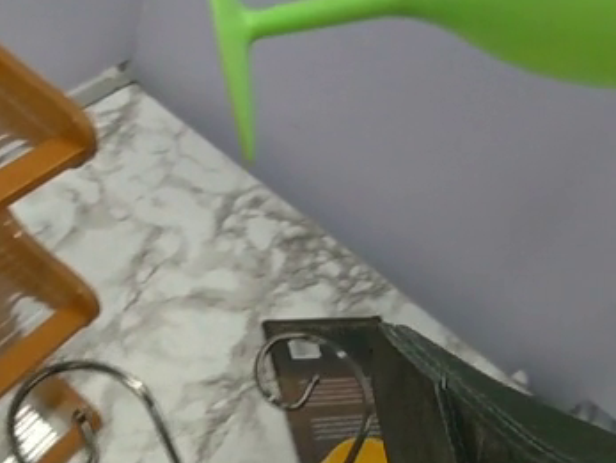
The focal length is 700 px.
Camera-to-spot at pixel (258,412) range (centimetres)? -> 68.3cm.
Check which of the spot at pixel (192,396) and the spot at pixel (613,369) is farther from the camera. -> The spot at pixel (613,369).
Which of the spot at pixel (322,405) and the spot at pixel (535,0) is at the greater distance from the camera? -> The spot at pixel (322,405).
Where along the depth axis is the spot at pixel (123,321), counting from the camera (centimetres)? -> 68.0cm.
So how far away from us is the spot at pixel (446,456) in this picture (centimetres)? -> 10.6cm.
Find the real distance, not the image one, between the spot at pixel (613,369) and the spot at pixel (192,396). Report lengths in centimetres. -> 50.4cm.
